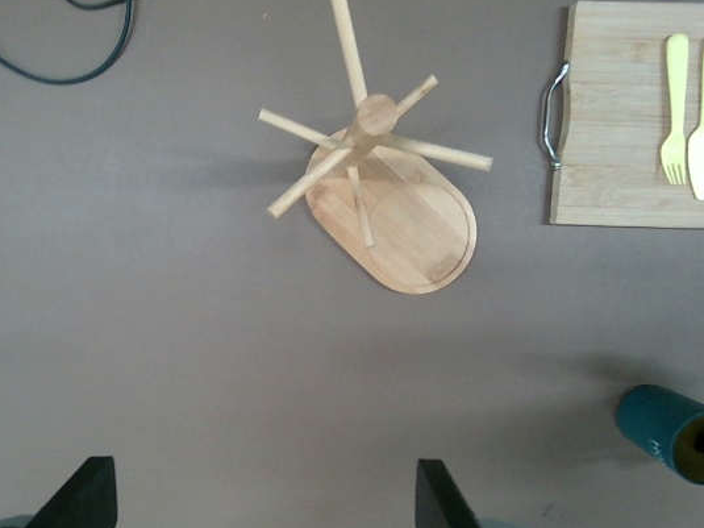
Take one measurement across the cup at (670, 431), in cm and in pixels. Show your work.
Real size ≈ 7.6 cm
Edge pixels: (659, 459), (686, 396)
Size in pixels = √((686 − 659)² + (459 − 396)²) = 69 px
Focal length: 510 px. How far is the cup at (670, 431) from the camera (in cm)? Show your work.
Depth = focal length × real size ÷ size in pixels = 510 × 7.6 ÷ 69 = 56.2 cm
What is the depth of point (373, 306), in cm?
61.0
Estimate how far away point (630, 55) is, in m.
0.553
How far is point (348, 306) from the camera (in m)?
0.610
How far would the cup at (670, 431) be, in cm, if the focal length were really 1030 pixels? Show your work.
Depth = focal length × real size ÷ size in pixels = 1030 × 7.6 ÷ 69 = 113.4 cm
